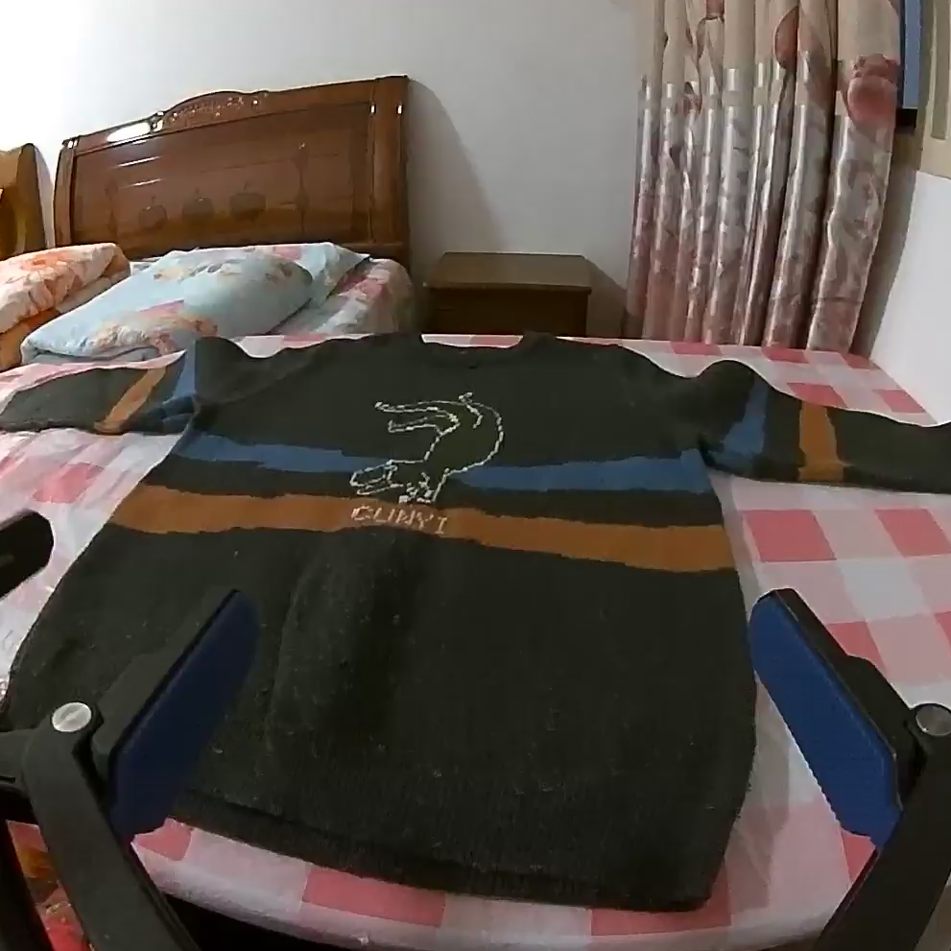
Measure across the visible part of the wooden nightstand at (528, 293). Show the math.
Physical size ≈ 45.2 cm
Opposite edges: (428, 291), (589, 295)
Size in pixels = √((589 − 428)² + (295 − 291)²) = 161 px
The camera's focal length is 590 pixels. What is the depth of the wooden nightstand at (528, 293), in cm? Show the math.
Depth = focal length × physical size / size in pixels = 590 × 45.2 / 161 = 165.6 cm
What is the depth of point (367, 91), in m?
1.632
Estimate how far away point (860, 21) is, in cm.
43.7
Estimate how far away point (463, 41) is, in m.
1.588
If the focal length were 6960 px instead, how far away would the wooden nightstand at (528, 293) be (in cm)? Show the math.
Depth = focal length × physical size / size in pixels = 6960 × 45.2 / 161 = 1954.0 cm
